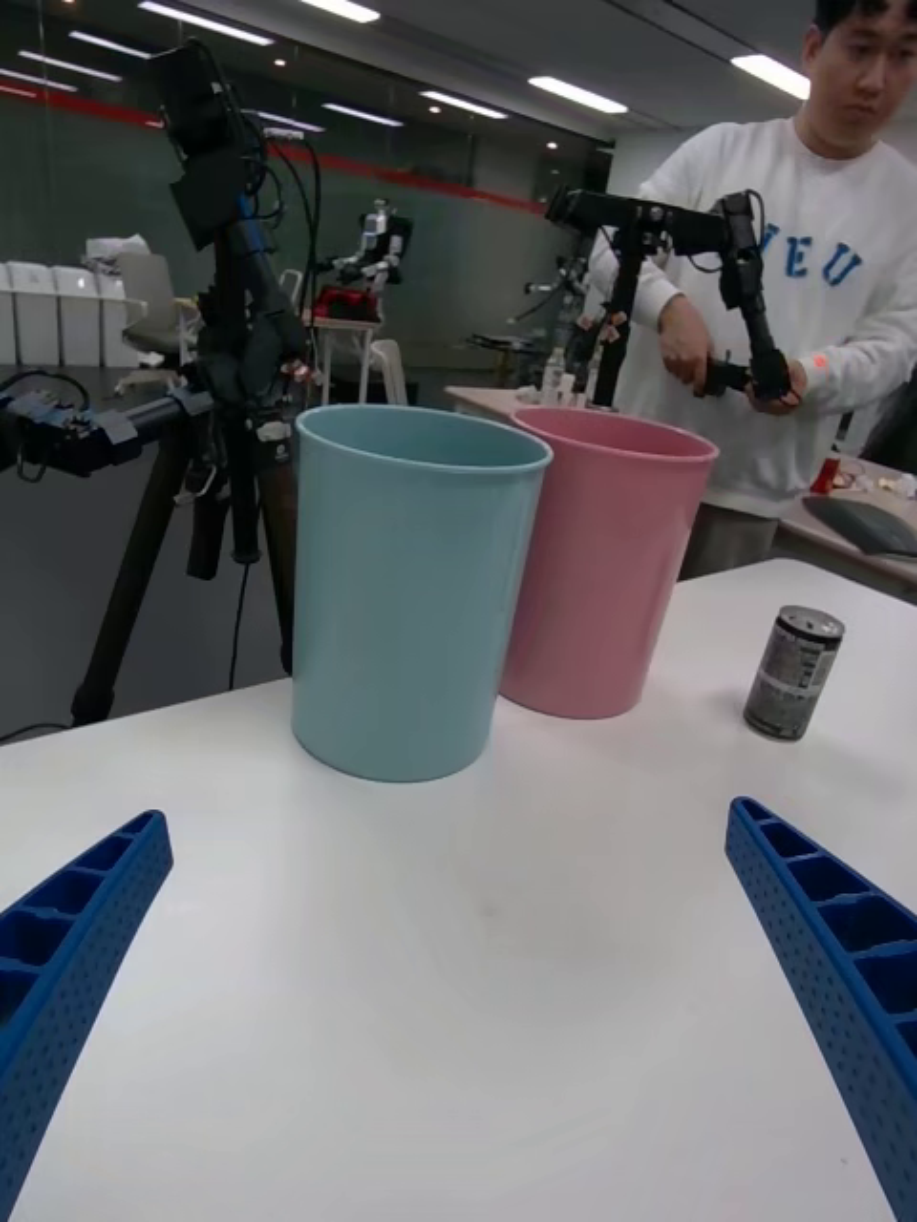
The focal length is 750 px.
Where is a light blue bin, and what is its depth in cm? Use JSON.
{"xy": [409, 558], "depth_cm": 39.7}
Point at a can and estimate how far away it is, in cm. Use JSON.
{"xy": [801, 655], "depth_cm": 56.9}
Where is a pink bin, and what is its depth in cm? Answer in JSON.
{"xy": [612, 524], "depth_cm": 50.0}
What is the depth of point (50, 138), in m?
3.92
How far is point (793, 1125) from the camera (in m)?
0.32
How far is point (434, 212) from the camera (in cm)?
503.6
